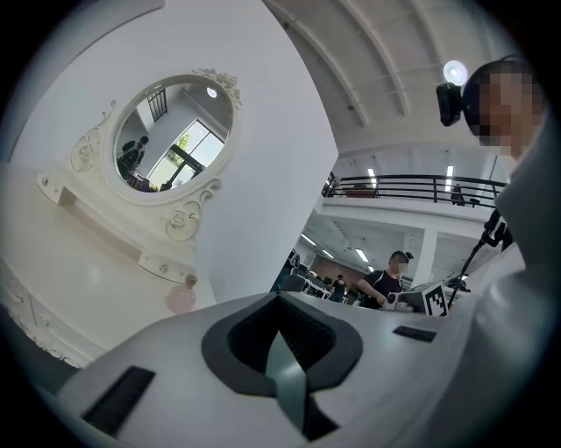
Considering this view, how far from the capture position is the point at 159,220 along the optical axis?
15.66 inches

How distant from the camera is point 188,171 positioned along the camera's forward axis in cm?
45.9

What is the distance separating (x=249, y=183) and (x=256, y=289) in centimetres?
62.6

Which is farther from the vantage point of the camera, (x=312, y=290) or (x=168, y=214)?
(x=312, y=290)

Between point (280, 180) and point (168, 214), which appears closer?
point (168, 214)

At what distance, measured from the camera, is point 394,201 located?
2105 millimetres

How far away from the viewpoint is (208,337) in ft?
0.14

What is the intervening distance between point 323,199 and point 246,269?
124.73 inches

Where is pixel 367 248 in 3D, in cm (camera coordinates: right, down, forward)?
(294.6, 83.6, 401.3)

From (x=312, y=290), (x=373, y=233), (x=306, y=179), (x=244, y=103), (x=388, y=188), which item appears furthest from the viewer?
(x=312, y=290)

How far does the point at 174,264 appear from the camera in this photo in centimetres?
36.1

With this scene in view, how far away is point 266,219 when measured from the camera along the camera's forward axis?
0.73 m

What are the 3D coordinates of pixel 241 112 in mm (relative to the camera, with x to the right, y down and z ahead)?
(-185, -521, 497)

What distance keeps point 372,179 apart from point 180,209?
4.00 m

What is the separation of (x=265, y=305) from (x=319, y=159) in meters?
1.04

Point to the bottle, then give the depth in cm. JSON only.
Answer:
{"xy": [181, 298], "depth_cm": 27.6}

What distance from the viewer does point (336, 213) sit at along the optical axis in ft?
10.06

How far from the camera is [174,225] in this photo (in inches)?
16.86
